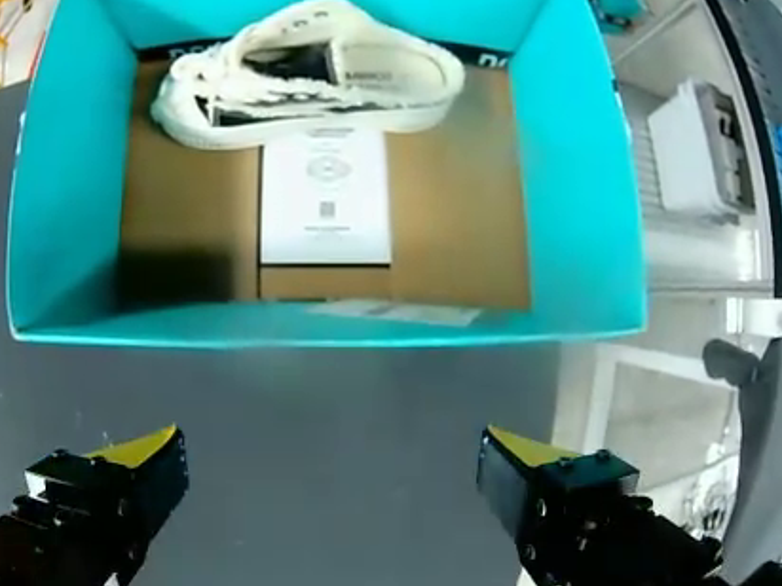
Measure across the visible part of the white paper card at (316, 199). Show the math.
Actual size ≈ 11.1 cm
Opposite edges: (262, 199), (388, 199)
Apparent size = 388 − 262 = 126 px
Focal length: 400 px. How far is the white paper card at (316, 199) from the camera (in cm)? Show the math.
Depth = focal length × actual size ÷ apparent size = 400 × 11.1 ÷ 126 = 35.2 cm
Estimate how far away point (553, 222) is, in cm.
30.0
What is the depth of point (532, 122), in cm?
31.2
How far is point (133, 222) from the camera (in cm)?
34.1
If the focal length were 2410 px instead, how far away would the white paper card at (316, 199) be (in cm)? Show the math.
Depth = focal length × actual size ÷ apparent size = 2410 × 11.1 ÷ 126 = 212.3 cm
